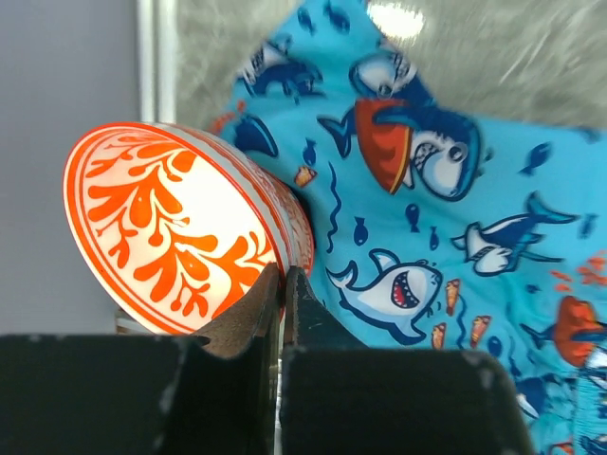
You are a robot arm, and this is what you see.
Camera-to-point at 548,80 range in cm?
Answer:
21.9 cm
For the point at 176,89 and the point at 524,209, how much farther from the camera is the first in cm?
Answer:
6.8 cm
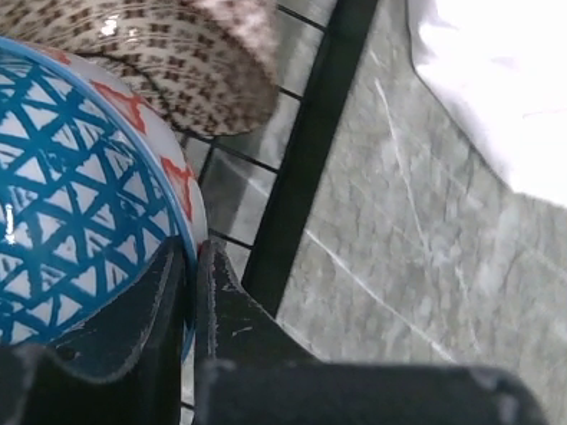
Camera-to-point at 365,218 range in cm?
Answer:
28.9 cm
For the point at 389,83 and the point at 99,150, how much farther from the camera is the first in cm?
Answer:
13.0 cm
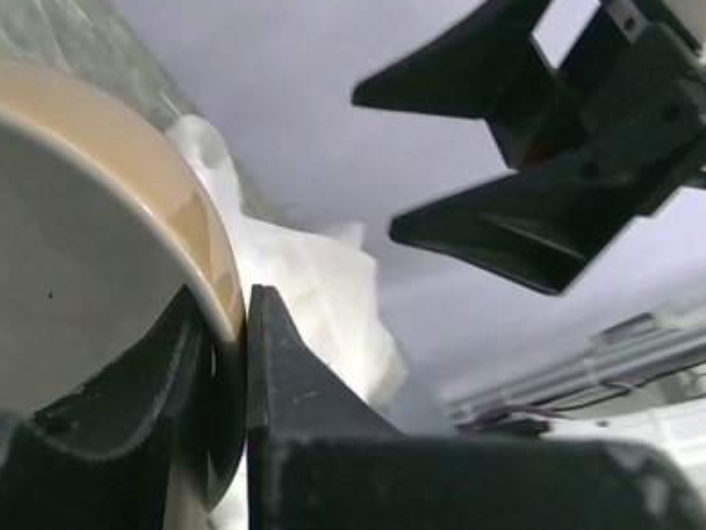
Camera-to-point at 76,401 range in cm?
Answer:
8.2 cm
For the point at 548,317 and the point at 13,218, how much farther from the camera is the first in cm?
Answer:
75.1 cm
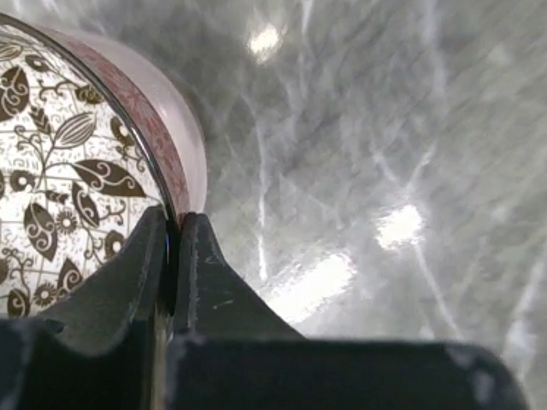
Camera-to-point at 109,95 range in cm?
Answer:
13.2 cm
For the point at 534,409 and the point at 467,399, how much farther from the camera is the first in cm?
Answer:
28.6 cm
